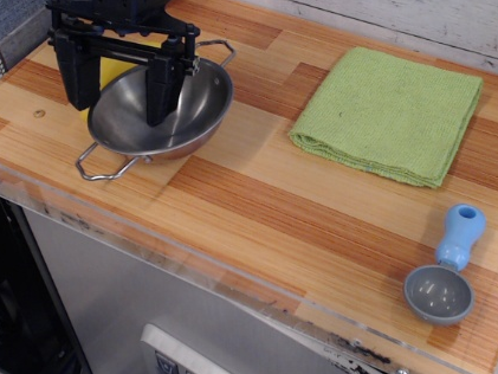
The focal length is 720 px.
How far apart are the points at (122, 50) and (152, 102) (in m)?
0.037
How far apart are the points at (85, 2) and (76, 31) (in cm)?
1.9
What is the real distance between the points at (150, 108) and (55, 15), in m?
0.085
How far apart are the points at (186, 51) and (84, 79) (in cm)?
8.0
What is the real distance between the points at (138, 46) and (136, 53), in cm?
0.5
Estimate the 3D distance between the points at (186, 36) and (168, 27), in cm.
1.3
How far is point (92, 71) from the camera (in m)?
0.480
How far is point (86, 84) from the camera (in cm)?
47.7
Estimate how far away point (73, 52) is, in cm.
45.2
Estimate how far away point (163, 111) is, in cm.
45.4
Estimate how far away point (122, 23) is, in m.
0.433
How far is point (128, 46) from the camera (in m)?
0.449
